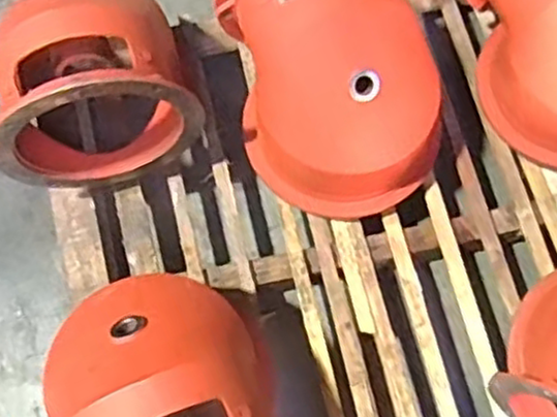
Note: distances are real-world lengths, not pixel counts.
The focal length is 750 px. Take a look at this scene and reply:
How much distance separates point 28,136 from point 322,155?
1.644 feet

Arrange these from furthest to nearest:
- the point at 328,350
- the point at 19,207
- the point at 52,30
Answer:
the point at 19,207 > the point at 328,350 > the point at 52,30

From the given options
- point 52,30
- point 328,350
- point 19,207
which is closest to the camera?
point 52,30

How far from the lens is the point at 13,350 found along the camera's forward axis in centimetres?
148.2

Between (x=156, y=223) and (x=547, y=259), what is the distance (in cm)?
75.2

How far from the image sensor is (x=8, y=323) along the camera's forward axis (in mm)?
1499

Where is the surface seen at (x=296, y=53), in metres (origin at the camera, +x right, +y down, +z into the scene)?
(0.030, -0.256, 1.270)

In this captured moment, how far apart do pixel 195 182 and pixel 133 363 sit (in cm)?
65.5

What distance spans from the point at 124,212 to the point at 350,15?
1.813 feet

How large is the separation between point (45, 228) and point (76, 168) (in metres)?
0.28

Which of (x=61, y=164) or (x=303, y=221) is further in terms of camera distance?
(x=303, y=221)

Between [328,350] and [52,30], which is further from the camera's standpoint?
[328,350]

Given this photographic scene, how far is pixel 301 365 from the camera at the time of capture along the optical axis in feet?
4.65

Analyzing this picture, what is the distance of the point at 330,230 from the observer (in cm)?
143.1

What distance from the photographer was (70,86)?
111.4 centimetres

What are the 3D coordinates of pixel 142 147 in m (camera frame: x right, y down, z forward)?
(-0.240, -0.107, 1.346)

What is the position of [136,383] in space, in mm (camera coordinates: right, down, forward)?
(-188, 233, 992)

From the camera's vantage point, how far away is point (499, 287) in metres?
1.39

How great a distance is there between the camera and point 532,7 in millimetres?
1305

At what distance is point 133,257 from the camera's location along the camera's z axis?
4.568 ft

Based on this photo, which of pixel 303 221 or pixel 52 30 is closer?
pixel 52 30

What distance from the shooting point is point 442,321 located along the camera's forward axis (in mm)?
1488

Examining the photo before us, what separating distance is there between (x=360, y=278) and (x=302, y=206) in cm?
17.4
